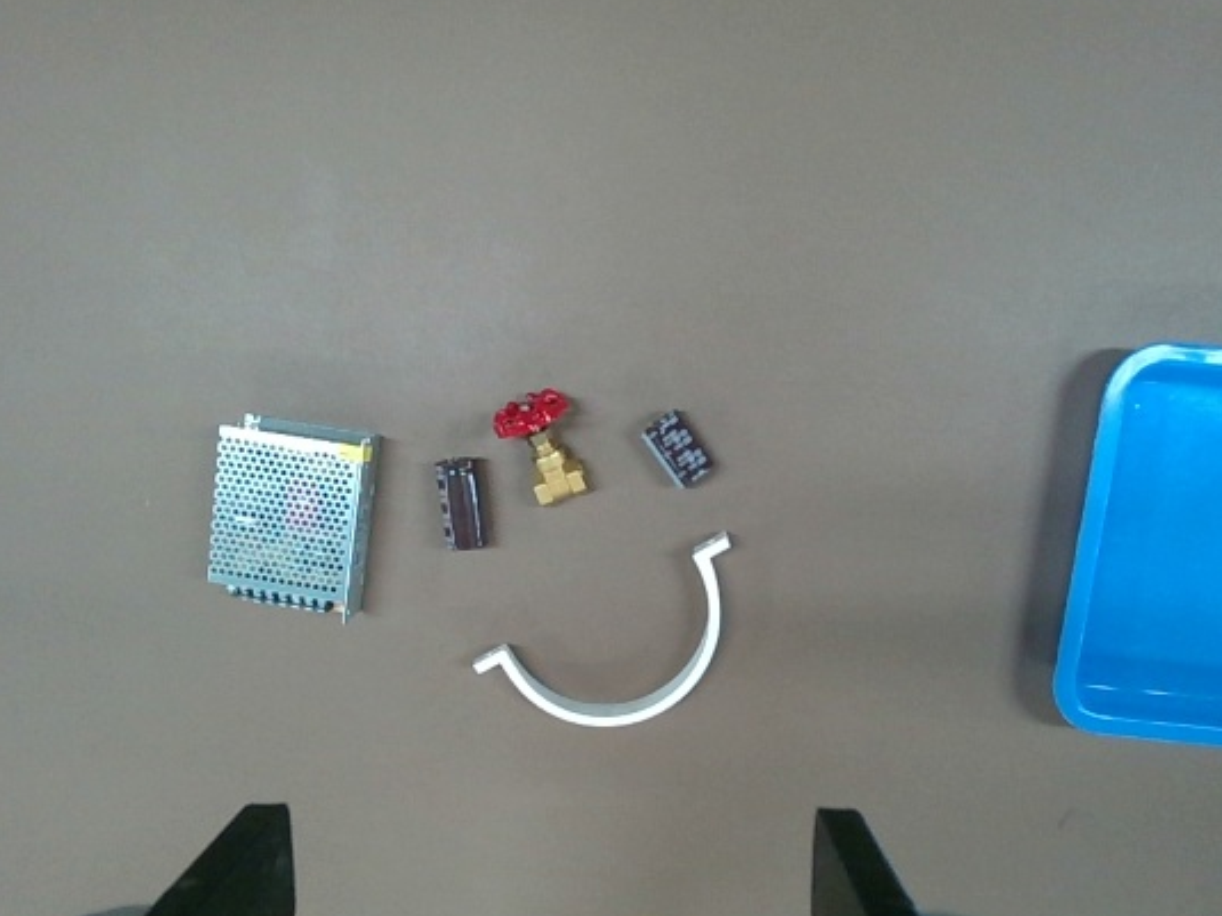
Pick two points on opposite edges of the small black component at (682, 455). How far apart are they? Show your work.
Actual span ≈ 5.1 cm
Endpoints: (657, 418), (699, 481)
Span in pixels = √((699 − 657)² + (481 − 418)²) = 76 px
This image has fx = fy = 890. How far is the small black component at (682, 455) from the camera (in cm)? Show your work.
Depth = focal length × actual span ÷ span in pixels = 890 × 5.1 ÷ 76 = 59.7 cm
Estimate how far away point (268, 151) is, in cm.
59.9
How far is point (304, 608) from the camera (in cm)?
61.9
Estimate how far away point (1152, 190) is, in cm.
57.4
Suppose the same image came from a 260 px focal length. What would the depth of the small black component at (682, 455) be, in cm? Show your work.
Depth = focal length × actual span ÷ span in pixels = 260 × 5.1 ÷ 76 = 17.4 cm
